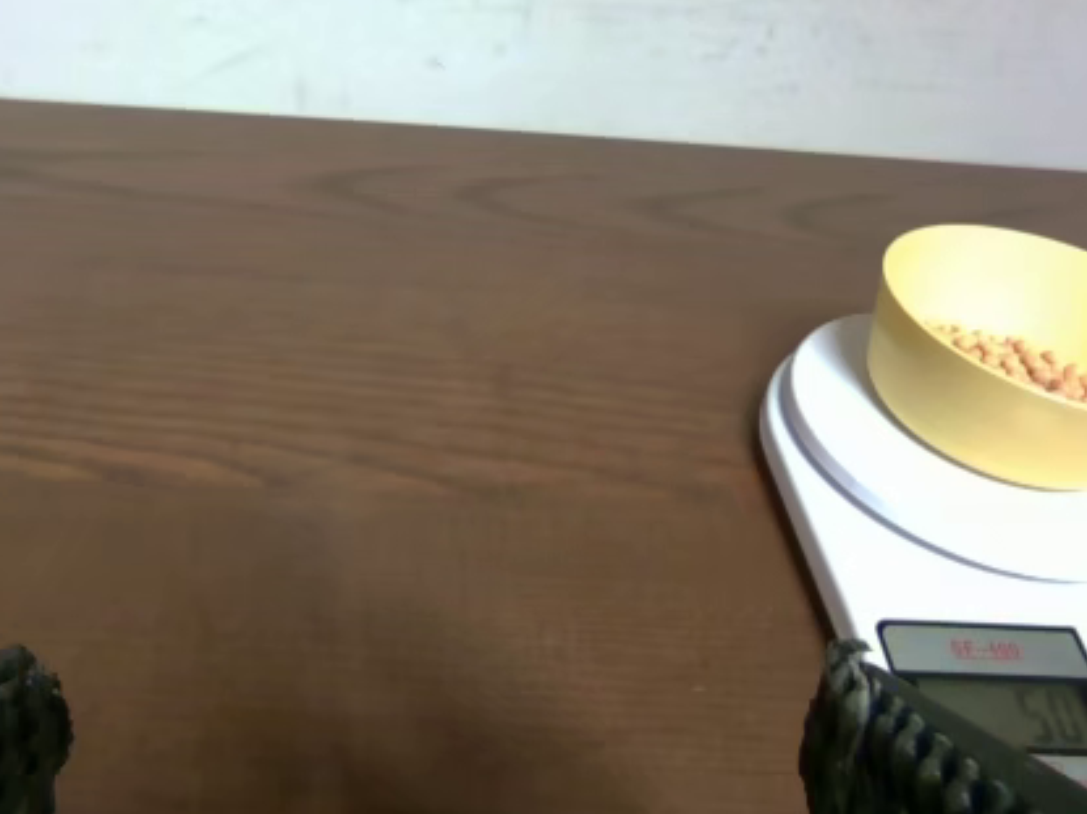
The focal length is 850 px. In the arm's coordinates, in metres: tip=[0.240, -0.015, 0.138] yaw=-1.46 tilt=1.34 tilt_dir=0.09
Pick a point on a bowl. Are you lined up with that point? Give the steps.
Bowl: at (1054, 357)
Going straight down, the gripper lands: below the picture
Gap right in the picture: about 0.255 m
Gap up in the picture: about 0.226 m
Picture right, in the arm's axes = (cos(yaw), sin(yaw)) = (cos(-1.46), sin(-1.46)) = (0.111, -0.994)
Picture up, in the arm's axes = (-sin(yaw), cos(yaw)) = (0.994, 0.111)
Move = gap right * picture right + gap up * picture up = 0.255 * (0.111, -0.994) + 0.226 * (0.994, 0.111) = (0.253, -0.228) m
New position = tip + move = (0.240, -0.015) + (0.253, -0.228) = (0.493, -0.243) m
Distance to move = sqrt(0.253^2 + (-0.228)^2) = 0.341 m
Lined up (within 0.02 m)? 0.341 >= 0.02, so no
